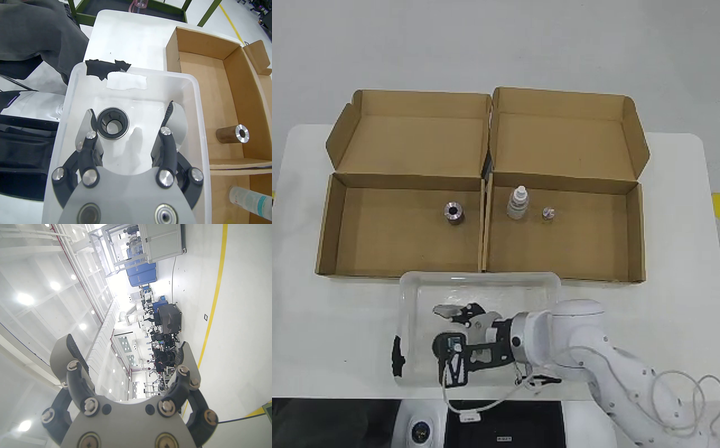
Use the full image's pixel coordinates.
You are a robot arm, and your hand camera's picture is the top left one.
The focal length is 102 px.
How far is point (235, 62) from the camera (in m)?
0.281
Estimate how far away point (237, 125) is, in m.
0.202
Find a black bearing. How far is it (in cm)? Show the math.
Location: (125, 124)
Edge pixels: (112, 107), (113, 140)
Size in pixels = sqrt((113 - 112)^2 + (140 - 107)^2) = 33 px
Physical size ≈ 5.2 cm
Distance = focal length * physical size / size in pixels = 102 * 5.2 / 33 = 16.1 cm
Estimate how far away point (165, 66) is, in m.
0.292
